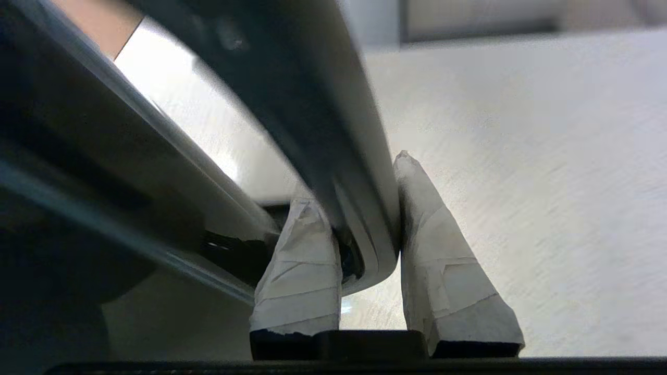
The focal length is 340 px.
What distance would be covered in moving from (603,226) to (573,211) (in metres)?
0.03

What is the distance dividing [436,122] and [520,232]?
0.493 feet

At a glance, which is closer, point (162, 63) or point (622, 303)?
point (622, 303)

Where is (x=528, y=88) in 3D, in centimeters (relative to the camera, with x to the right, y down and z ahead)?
(22.6, -11.8, 38.9)

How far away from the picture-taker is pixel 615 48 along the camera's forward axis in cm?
40.2

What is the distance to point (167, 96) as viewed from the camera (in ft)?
1.62

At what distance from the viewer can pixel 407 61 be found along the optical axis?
453 mm

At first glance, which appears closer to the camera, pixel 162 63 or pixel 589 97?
pixel 589 97

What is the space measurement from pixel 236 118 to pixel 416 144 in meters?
0.24

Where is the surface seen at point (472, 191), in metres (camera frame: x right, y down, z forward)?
(0.135, 0.002, 0.327)

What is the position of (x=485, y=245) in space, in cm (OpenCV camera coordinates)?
(13.4, 4.9, 29.7)

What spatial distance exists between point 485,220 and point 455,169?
0.06m

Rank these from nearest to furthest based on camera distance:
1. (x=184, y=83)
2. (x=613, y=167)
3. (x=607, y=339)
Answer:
1. (x=607, y=339)
2. (x=613, y=167)
3. (x=184, y=83)

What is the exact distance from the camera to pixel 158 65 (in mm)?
540

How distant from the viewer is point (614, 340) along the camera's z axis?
242 mm

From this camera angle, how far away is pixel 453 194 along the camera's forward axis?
12.97 inches

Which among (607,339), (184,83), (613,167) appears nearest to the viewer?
(607,339)

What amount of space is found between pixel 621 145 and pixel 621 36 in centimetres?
18.3

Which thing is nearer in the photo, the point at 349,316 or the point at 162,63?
the point at 349,316

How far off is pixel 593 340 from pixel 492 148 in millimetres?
189

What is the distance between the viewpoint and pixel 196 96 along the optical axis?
48.3 cm

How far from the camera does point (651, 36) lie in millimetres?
404

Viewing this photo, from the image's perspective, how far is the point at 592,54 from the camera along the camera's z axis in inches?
15.89
